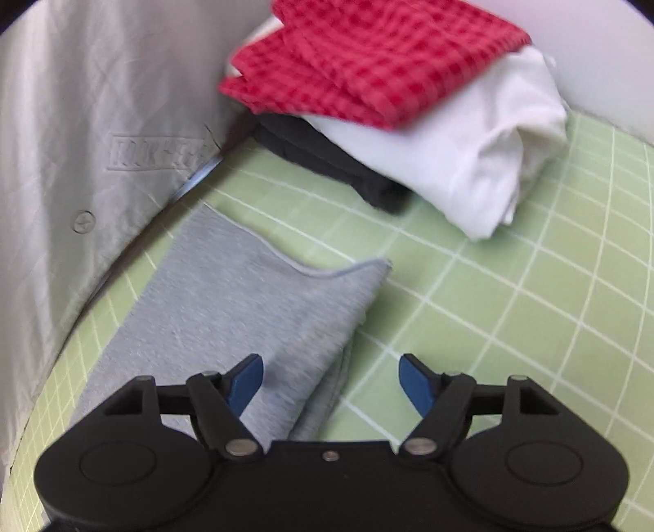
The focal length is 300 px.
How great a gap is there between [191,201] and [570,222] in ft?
1.284

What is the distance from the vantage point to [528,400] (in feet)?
0.240

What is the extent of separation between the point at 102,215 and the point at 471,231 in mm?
339

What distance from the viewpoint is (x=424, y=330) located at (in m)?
0.167

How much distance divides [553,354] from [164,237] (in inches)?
14.97

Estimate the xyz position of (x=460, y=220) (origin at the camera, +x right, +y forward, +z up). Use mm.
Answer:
(74, 166, 38)

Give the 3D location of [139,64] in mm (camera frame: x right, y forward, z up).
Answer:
(-188, 189, 212)

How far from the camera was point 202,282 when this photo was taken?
0.700 ft

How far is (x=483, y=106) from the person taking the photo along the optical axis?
0.496ft

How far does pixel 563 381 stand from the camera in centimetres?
12.3

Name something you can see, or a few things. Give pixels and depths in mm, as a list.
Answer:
- grey garment [229, 303]: 195 mm
- mat [511, 311]: 155 mm

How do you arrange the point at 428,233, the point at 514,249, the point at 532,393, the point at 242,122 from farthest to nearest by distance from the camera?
the point at 242,122, the point at 428,233, the point at 514,249, the point at 532,393

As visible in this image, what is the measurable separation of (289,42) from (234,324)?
22.6 centimetres

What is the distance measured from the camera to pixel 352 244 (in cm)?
21.8

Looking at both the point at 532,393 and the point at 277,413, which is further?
the point at 277,413

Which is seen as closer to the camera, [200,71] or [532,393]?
[532,393]

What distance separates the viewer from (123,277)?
0.302 metres

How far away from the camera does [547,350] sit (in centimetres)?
13.5
